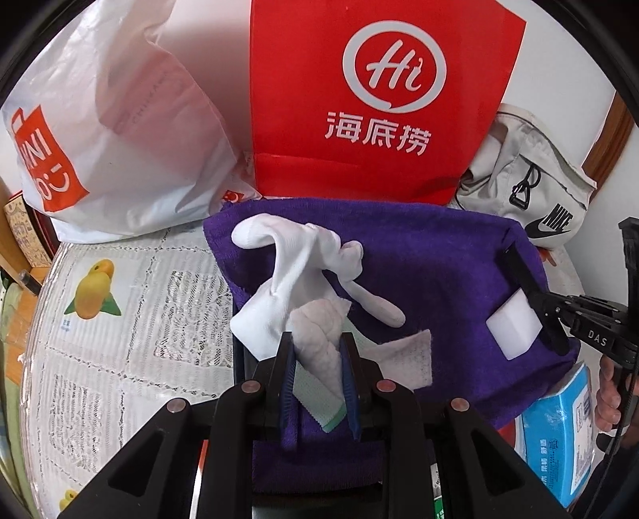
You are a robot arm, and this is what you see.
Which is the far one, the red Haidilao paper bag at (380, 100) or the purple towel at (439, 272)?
the purple towel

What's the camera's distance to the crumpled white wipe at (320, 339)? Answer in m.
0.118 meters

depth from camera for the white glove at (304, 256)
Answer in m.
0.133 meters

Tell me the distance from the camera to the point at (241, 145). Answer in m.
0.215 meters

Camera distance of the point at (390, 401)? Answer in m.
0.069 meters

